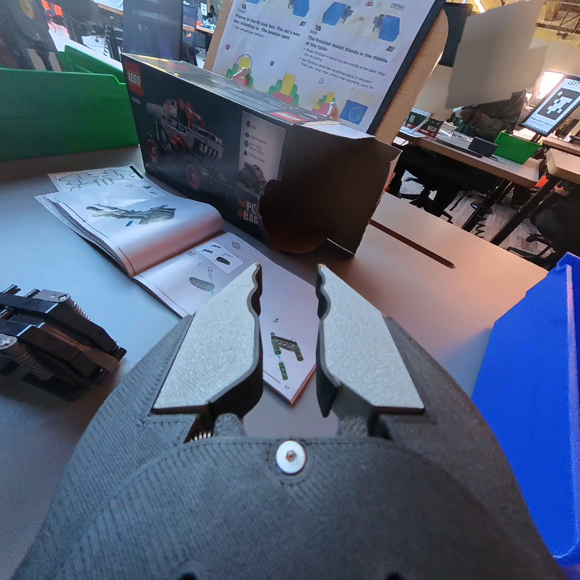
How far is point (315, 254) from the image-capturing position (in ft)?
1.096

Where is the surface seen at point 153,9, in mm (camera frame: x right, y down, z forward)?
(-704, -1447, 1257)

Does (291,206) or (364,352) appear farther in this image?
(291,206)

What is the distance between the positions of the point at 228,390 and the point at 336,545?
39 mm

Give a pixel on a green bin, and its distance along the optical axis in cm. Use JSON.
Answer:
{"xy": [59, 110], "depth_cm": 34.4}

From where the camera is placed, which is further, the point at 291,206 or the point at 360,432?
the point at 291,206

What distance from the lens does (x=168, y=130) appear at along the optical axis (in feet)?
1.038

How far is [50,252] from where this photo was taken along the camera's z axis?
9.66 inches

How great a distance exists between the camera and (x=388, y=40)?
1.002 feet

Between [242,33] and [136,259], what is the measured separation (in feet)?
1.286

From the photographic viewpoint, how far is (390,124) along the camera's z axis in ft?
1.050

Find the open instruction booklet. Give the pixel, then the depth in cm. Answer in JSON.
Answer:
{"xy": [163, 232], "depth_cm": 26.3}

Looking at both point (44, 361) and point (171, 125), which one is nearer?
point (44, 361)

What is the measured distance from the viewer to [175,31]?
1.226 m

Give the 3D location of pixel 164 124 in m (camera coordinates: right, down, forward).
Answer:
(-0.161, -0.213, 0.314)

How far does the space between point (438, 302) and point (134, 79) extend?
477 millimetres

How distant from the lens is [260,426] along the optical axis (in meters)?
0.175

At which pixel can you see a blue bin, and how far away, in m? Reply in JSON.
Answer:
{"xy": [533, 361], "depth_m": 0.169}

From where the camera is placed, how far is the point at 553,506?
92 mm

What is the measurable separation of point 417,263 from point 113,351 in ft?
1.265

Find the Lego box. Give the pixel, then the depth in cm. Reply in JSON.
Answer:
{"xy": [219, 147], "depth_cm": 28.3}
